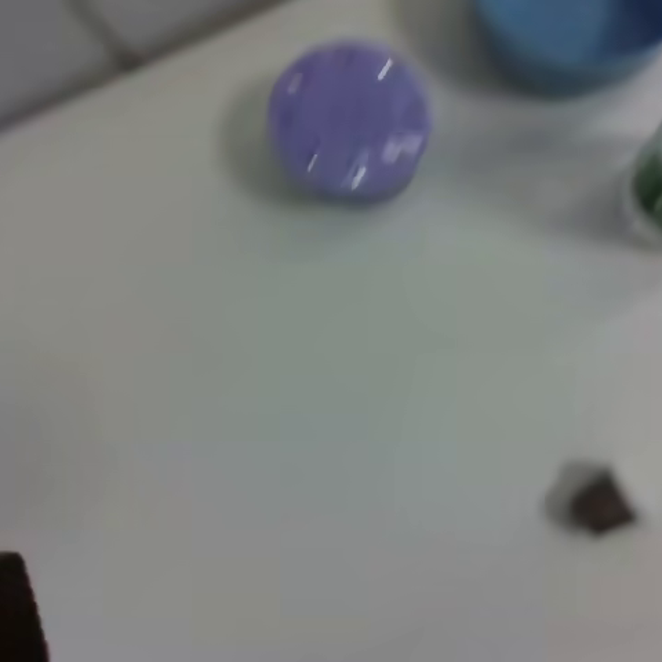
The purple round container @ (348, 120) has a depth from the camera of 37.4cm.
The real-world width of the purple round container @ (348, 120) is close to 7.3cm.
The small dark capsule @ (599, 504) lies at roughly 37.7cm from the camera.
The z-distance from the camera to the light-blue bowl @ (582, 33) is 42.9cm.
